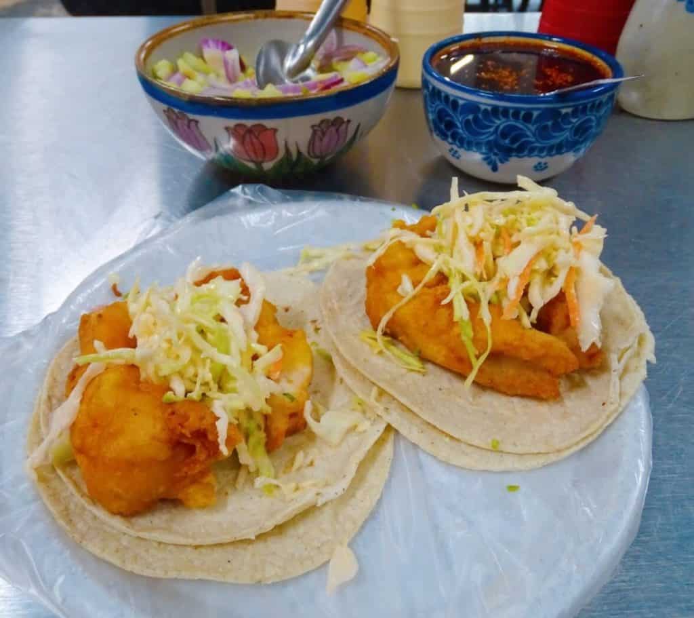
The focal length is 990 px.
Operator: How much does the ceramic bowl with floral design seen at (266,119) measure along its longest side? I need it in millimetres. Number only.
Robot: 127
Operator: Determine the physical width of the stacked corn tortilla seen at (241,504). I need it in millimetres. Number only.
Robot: 129
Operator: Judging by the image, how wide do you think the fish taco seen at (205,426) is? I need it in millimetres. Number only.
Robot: 141
